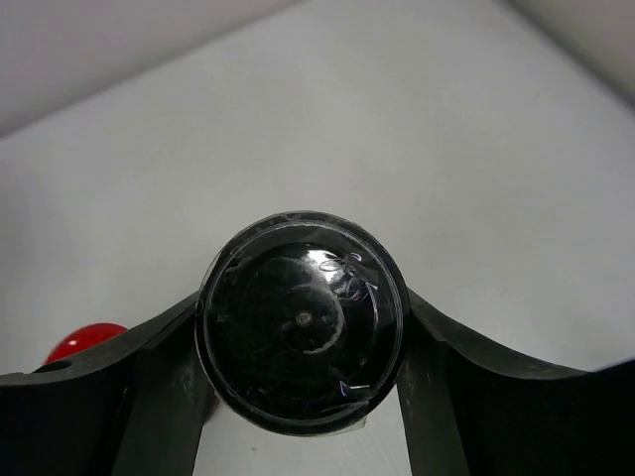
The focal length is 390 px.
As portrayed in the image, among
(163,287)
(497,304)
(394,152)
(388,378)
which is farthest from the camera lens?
(394,152)

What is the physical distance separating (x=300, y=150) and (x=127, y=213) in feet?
0.609

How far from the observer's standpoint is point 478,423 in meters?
0.063

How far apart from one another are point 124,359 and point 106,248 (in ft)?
1.139

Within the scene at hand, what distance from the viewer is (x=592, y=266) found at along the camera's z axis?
324 millimetres

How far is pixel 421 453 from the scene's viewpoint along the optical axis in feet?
0.333

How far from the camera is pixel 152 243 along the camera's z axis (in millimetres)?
378

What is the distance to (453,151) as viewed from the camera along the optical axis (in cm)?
38.0

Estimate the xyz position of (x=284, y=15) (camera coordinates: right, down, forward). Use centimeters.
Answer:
(-4.3, -27.9, 48.0)

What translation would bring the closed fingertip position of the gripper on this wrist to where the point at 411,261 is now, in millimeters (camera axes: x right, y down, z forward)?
(85, -1, 194)

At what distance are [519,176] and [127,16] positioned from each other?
46.0 cm

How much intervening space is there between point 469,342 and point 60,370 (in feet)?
0.270

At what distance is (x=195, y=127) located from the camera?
42.6cm

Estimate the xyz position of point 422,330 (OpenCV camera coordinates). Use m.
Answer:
(0.026, 0.022, 0.098)

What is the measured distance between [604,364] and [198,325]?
322 millimetres

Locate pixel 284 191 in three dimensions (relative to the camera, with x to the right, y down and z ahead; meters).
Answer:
(-0.034, -0.048, 0.383)

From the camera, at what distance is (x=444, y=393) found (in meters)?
0.081

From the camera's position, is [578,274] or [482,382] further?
[578,274]

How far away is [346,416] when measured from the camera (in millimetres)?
99

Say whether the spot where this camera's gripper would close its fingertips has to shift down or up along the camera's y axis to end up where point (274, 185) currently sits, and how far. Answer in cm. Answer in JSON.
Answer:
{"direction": "up", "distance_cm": 7.3}

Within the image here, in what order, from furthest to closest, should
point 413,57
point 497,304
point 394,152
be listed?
1. point 413,57
2. point 394,152
3. point 497,304

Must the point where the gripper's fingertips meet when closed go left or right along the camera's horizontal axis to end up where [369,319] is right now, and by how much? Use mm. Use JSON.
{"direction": "right", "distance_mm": 19}

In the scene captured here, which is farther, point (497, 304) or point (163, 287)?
point (163, 287)

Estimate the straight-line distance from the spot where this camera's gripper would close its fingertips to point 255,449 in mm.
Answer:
213

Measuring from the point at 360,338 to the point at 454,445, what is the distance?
0.117ft

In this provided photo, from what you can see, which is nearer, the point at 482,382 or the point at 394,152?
the point at 482,382

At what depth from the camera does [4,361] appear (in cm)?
34.9
